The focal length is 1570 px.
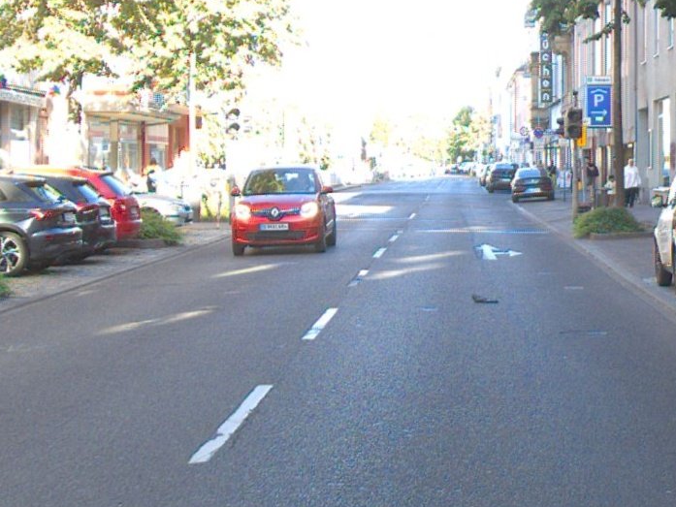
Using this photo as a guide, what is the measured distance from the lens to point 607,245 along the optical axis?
28347mm

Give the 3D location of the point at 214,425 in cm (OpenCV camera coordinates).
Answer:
(-72, 96, 945)

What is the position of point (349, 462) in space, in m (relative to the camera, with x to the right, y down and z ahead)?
(0.07, 1.04, 8.30)

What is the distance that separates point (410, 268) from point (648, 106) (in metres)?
33.1

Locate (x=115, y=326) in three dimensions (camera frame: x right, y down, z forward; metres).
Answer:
(-2.16, 0.67, 15.70)

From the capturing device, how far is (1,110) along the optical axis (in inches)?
1746

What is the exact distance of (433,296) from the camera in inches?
722

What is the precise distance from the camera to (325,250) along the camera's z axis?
27.5m

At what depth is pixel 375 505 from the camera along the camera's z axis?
23.8 feet

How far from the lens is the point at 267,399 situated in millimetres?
10344

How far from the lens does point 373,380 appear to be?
11.3m

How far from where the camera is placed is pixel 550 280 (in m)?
21.0

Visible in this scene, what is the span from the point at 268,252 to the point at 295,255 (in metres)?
2.13

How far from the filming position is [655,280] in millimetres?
20710
